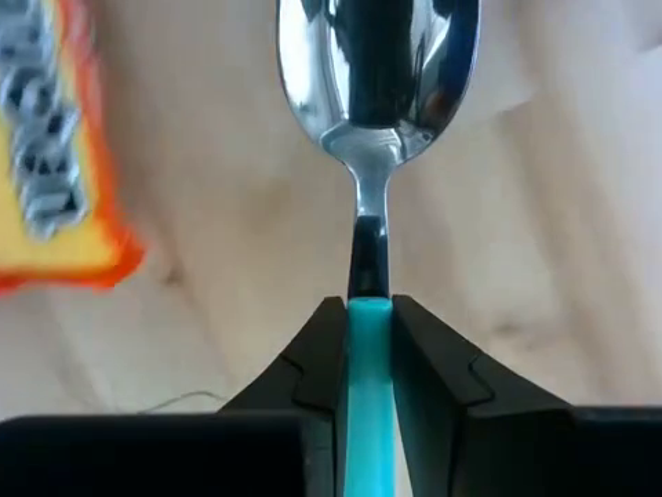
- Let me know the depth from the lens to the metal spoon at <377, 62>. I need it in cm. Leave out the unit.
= 9.1
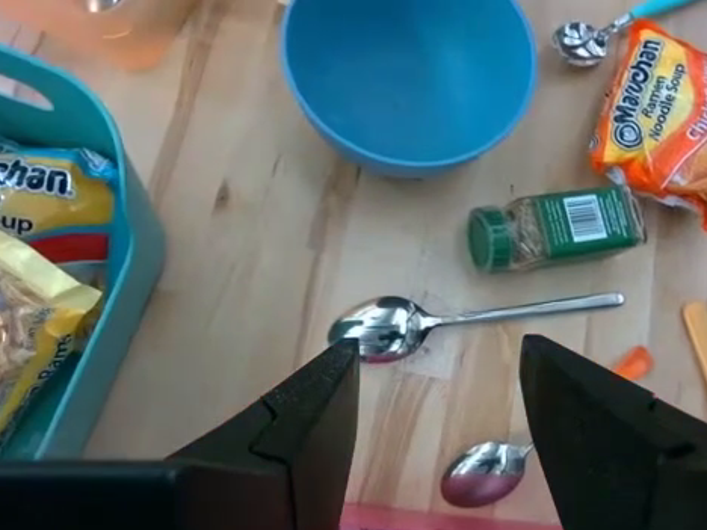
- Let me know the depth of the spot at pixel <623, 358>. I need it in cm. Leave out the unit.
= 31.9
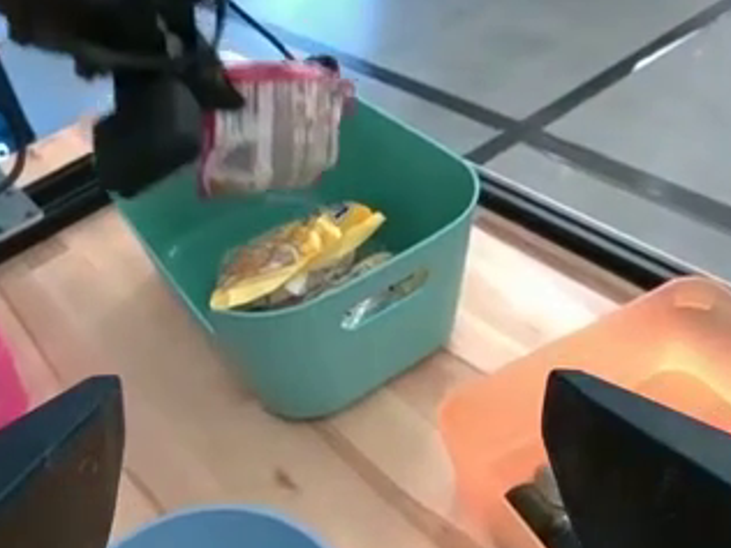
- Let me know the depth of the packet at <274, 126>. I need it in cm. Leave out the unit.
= 46.9
